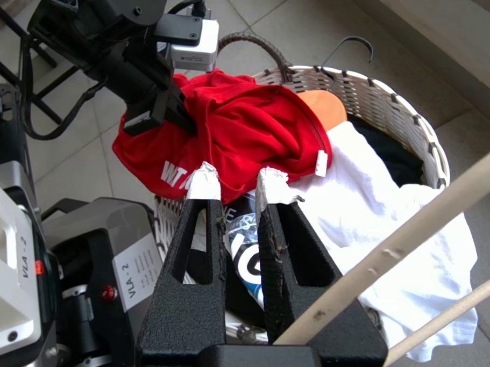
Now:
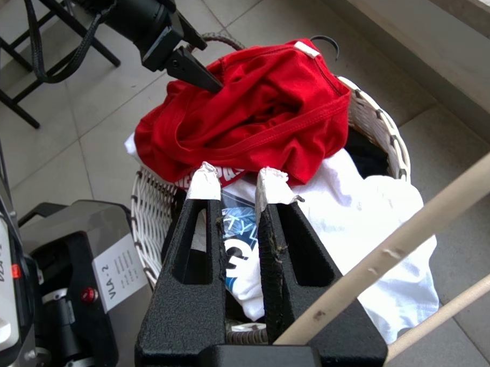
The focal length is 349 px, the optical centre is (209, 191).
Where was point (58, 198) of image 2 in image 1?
[80, 194]
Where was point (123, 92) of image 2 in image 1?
hidden
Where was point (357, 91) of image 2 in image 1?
[394, 95]
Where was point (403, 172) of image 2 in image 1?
[442, 181]
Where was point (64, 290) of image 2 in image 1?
[83, 286]
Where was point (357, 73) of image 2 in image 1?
[390, 76]
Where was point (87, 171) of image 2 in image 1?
[107, 168]
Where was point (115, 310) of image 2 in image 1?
[134, 309]
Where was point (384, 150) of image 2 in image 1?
[419, 158]
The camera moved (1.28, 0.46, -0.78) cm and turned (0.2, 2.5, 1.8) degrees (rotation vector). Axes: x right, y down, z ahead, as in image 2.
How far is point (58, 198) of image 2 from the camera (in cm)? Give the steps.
In image 1: (80, 194)
Lens distortion: small
Without the rotation = (80, 194) rotated by (-0.2, -2.5, -1.8) degrees = (63, 200)
Disparity in x = 63 - 58 = 5 px, too small to triangulate
Depth by eye ≈ 116.2 cm
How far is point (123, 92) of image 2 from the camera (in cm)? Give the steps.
In image 1: hidden, so can't triangulate
Depth by eye ≈ 122.0 cm
